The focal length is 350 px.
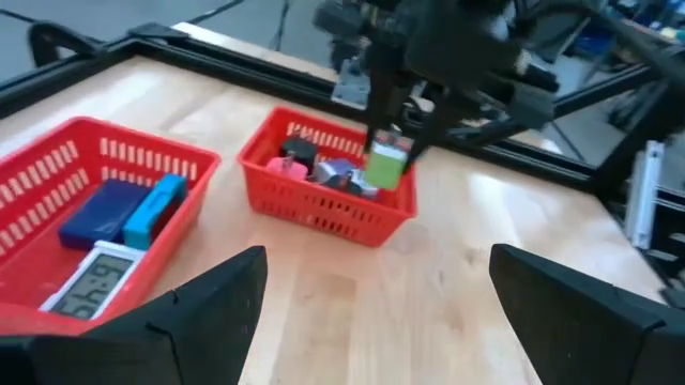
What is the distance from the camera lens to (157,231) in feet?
0.807

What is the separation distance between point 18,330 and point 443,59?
26.1cm

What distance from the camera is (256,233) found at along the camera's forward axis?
29.7 centimetres

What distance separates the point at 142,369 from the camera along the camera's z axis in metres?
0.052

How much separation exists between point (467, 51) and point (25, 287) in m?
0.298

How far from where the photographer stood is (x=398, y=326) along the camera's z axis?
0.266m

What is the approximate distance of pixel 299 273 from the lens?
27.8cm

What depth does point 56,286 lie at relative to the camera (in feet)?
0.710

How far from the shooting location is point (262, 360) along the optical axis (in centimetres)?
22.0

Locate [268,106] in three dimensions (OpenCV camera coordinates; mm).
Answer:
(-105, -122, 470)

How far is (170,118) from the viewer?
1.278 feet

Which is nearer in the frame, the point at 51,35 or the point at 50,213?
the point at 50,213

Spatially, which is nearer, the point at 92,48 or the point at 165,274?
the point at 165,274

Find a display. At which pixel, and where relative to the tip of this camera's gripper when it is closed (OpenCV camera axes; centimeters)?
(91, 280), offset (-16.6, 3.3, 10.1)

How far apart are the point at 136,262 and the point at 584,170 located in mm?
625

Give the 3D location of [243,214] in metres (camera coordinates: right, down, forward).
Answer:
(-0.091, 0.016, 0.311)

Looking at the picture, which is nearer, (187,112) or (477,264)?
(477,264)

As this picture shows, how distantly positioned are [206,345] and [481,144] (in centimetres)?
51.4
